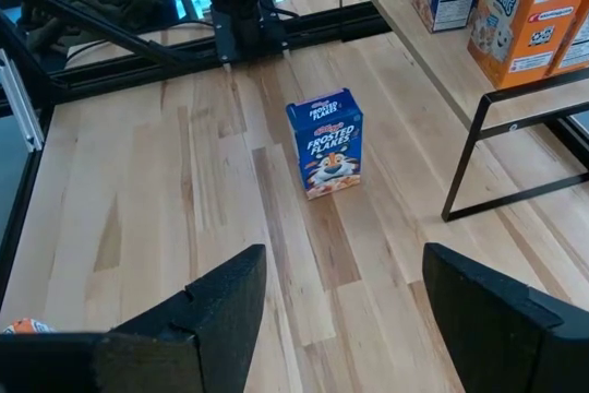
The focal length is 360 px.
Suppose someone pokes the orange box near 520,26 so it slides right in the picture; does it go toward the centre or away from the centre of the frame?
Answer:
away from the centre
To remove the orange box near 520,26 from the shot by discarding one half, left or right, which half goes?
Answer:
right
